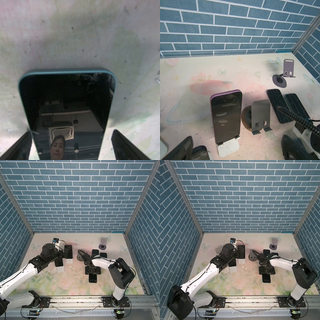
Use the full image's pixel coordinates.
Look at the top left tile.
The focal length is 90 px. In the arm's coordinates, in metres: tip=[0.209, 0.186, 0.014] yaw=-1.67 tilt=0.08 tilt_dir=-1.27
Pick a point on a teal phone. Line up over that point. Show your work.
Teal phone: at (67, 99)
Spot straight below the gripper: (70, 134)
Gap right in the picture ≈ -0.001 m
Gap up in the picture ≈ 0.042 m
Picture right, in the arm's axes = (cos(yaw), sin(yaw)) = (cos(-1.67), sin(-1.67)) = (-0.099, -0.995)
Picture up, in the arm's axes = (-sin(yaw), cos(yaw)) = (0.995, -0.099)
Move = gap right · picture right + gap up · picture up = -0.001 · (-0.099, -0.995) + 0.042 · (0.995, -0.099) = (0.042, -0.003) m
Target = tip + move = (0.209, 0.186) + (0.042, -0.003) = (0.251, 0.183) m
Distance to move = √(0.042² + (-0.003)²) = 0.042 m
Already lined up (within 0.02 m)? 0.042 ≥ 0.02, so no
